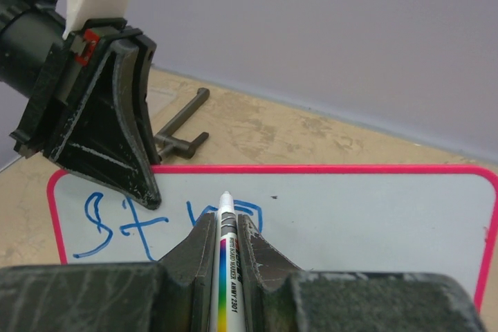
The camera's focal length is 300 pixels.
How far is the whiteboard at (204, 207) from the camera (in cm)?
23.0
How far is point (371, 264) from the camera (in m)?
0.23
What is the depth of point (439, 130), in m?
0.56
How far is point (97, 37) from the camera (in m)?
0.16
